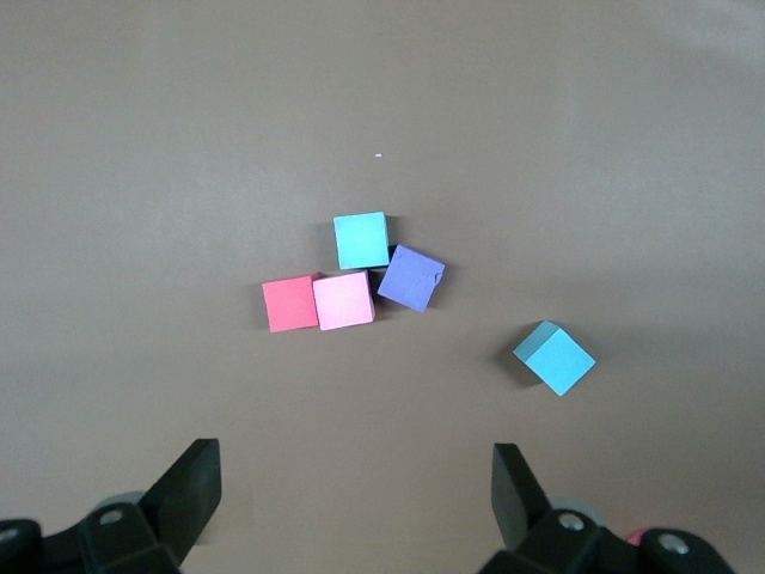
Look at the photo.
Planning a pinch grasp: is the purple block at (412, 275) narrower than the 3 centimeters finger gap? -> no
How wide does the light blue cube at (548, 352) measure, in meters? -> approximately 0.076 meters
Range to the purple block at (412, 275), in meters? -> approximately 0.544 meters
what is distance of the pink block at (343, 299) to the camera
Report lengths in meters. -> approximately 0.549 meters
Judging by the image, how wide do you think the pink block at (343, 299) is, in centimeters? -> approximately 6.7 centimeters
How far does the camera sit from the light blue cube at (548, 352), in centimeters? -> approximately 54.8 centimeters
